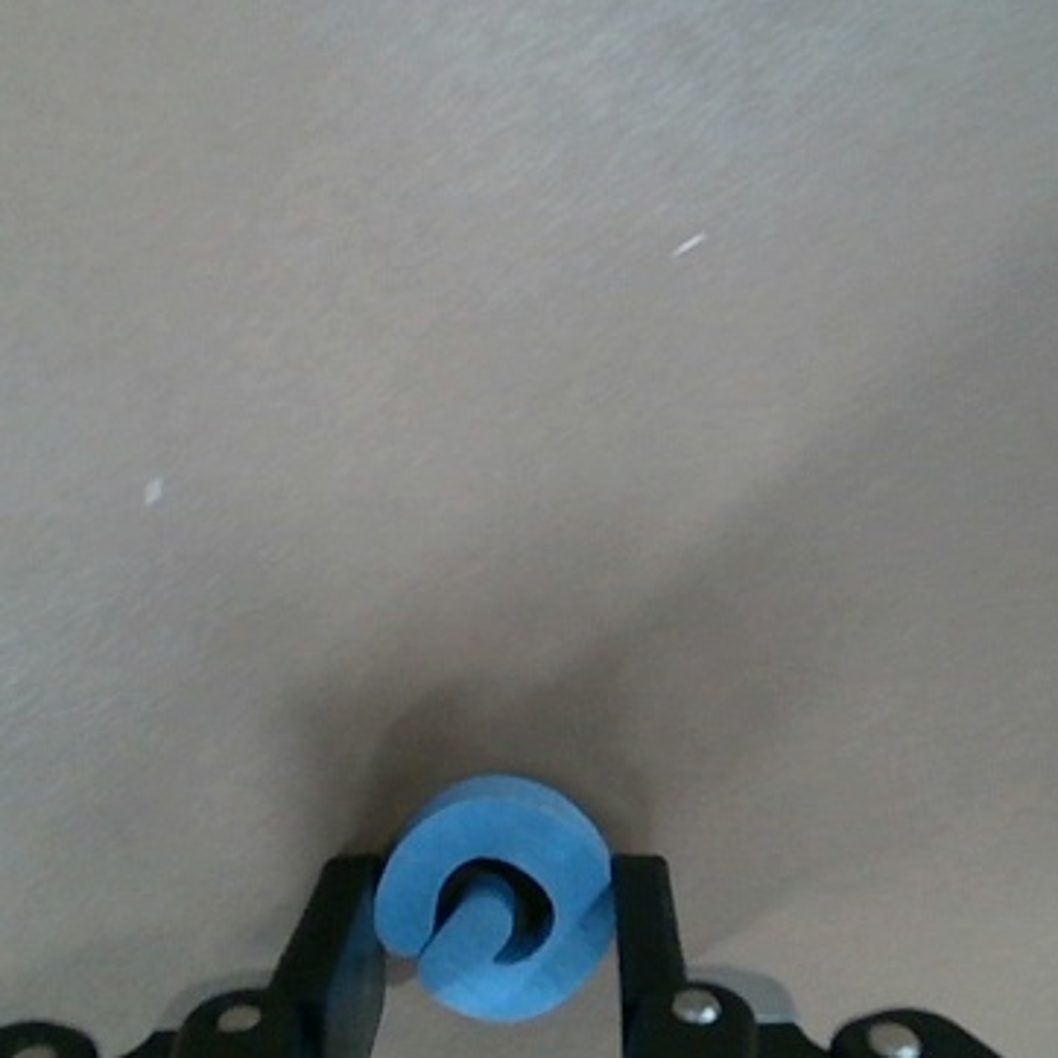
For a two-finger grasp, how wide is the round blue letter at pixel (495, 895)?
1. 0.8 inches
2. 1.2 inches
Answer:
2
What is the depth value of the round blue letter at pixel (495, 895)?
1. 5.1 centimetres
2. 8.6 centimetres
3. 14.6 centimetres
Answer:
3
